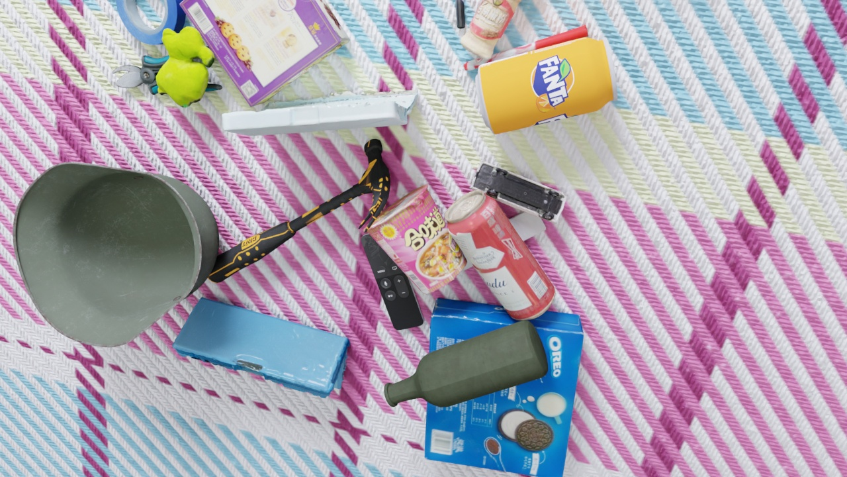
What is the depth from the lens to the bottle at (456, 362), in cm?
75.7
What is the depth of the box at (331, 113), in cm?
69.4
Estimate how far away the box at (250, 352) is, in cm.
88.5
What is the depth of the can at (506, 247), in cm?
73.9
